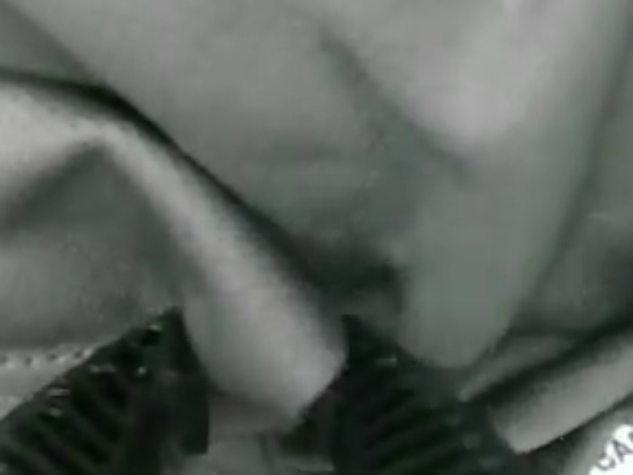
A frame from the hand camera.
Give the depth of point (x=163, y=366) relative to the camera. 12.2 centimeters
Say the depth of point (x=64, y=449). 10.5 centimeters
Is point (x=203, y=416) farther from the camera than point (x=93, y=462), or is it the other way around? point (x=203, y=416)
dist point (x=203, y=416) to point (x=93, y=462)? 2.5 centimeters
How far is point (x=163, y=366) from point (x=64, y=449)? 2.0 centimeters
